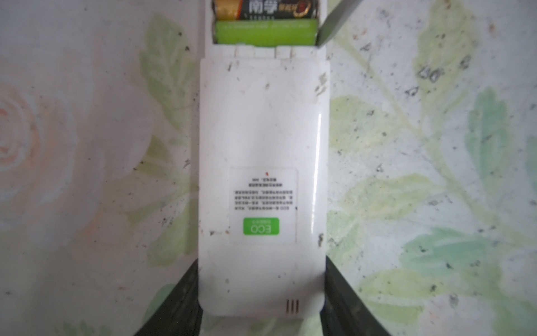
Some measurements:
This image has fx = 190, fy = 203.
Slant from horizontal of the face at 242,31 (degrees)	6°
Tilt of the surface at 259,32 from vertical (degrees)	81°
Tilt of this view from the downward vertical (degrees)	4°
